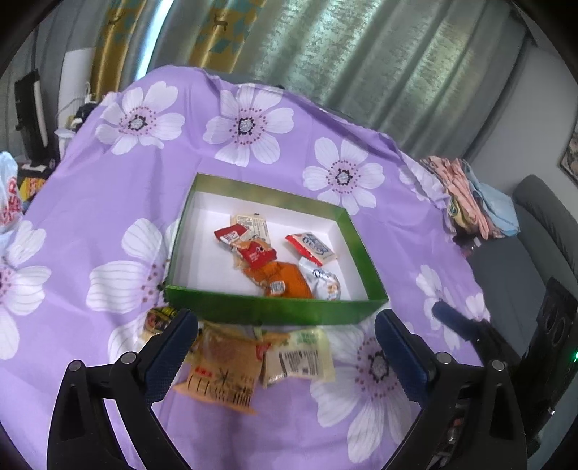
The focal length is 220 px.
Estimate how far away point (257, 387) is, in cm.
20.0
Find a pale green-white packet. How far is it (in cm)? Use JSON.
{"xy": [300, 358], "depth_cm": 22.2}
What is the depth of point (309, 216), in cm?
39.6
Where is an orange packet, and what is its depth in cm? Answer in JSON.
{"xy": [285, 280], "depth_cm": 24.7}
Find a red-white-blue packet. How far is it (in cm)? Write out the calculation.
Location: (313, 248)
Edge pixels: (295, 234), (327, 262)
Size in the image = √((327 - 295)² + (262 - 234)²) = 43 px
True size ≈ 6.7 cm
Distance = focal length · true size / size in the image = 220 · 6.7 / 43 = 34.3 cm
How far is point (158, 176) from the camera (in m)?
0.345
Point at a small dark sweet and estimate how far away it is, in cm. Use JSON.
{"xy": [159, 318], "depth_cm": 16.5}
